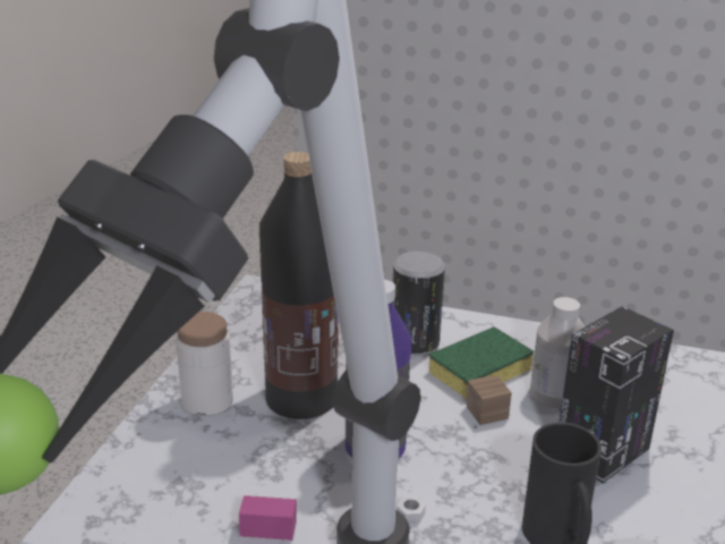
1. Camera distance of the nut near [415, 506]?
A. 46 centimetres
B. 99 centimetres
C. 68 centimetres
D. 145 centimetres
B.
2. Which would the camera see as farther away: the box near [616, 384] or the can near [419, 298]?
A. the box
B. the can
B.
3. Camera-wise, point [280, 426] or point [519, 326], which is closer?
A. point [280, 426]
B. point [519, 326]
A.
